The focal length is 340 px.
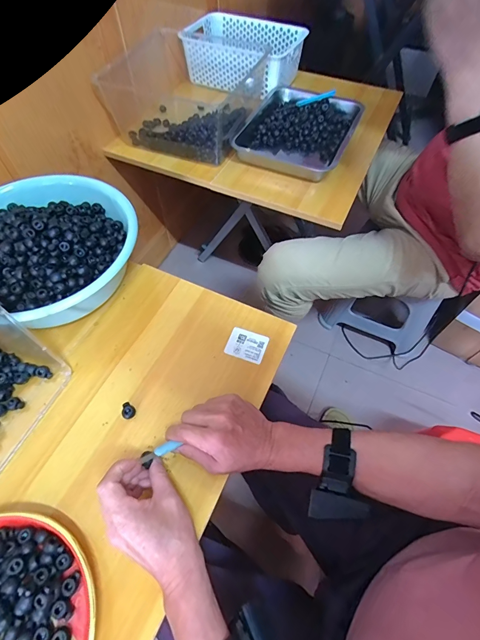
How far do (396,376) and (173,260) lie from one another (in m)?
0.843

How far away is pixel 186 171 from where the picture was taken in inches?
30.53

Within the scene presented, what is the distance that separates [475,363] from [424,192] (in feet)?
2.036

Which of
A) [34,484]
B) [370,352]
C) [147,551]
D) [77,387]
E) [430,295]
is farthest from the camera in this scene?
[370,352]

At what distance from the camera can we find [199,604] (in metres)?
0.314

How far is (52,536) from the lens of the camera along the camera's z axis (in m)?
0.371

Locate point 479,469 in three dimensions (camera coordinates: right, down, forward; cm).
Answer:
(23.1, 14.4, 32.5)

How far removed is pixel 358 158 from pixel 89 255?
63.3 centimetres

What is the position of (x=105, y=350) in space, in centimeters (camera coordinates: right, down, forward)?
(-20.4, 4.5, 50.9)

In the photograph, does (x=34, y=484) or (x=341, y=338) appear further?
(x=341, y=338)

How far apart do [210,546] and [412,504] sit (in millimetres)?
261

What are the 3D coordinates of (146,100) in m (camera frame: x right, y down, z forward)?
(-0.230, -0.541, 0.826)

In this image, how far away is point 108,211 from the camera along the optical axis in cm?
59.2

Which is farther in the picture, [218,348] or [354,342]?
[354,342]

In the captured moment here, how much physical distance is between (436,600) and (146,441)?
1.110 feet

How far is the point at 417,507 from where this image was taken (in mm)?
366

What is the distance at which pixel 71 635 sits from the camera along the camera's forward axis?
0.340 metres

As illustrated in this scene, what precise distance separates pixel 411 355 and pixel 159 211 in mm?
911

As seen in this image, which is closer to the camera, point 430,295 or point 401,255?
point 401,255

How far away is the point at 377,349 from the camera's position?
3.363 ft

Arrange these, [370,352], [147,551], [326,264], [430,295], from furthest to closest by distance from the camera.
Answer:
[370,352], [430,295], [326,264], [147,551]

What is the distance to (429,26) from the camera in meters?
0.455

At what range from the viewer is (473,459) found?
13.20 inches
